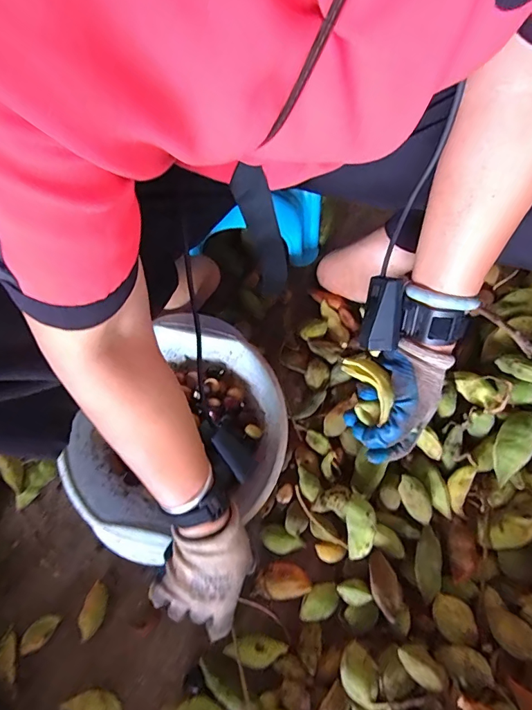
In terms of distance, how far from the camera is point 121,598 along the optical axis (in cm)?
50.4

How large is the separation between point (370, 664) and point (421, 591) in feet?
0.330

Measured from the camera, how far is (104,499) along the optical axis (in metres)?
0.506

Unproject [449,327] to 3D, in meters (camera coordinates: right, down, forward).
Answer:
(0.167, -0.024, 0.397)

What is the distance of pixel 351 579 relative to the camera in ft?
1.621

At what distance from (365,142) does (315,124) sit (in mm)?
36

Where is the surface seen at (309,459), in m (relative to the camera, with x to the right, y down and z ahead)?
(0.057, 0.139, 0.556)

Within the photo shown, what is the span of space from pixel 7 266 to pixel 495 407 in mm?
516

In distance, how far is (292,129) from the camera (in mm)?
266

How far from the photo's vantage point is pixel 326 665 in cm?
46.8

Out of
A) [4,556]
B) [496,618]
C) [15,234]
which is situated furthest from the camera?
[4,556]

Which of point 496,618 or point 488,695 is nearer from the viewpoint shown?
point 488,695

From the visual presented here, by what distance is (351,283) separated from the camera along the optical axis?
1.954ft

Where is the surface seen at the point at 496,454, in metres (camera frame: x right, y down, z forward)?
(0.265, 0.117, 0.495)

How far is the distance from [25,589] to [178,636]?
0.204m

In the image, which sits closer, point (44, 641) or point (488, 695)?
point (488, 695)

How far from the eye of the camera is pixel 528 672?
1.390 feet

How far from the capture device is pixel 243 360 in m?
0.552

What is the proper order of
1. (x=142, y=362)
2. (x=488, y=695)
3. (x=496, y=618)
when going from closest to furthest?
(x=142, y=362), (x=488, y=695), (x=496, y=618)

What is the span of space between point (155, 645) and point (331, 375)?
41.0cm

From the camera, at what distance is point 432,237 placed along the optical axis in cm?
38.5

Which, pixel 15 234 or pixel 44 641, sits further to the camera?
pixel 44 641

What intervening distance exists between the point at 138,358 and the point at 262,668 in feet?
1.349
